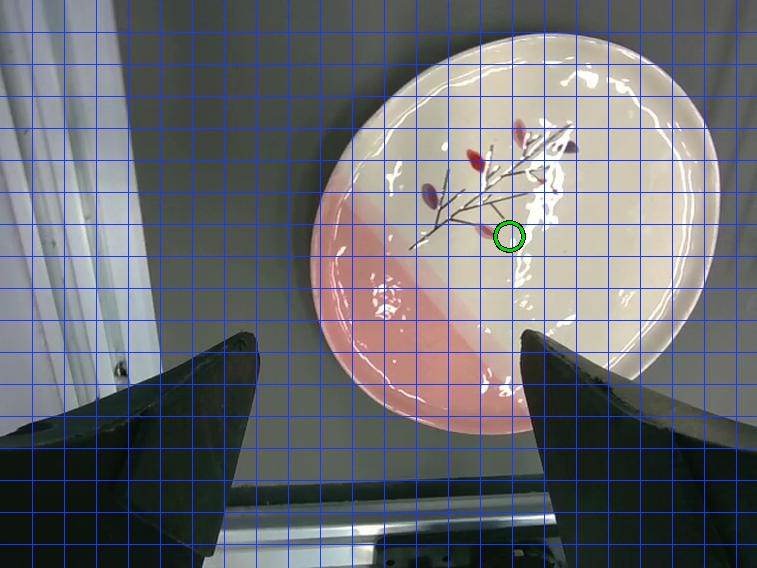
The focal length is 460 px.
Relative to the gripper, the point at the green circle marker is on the right.
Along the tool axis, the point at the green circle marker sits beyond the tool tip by 0.086 metres.
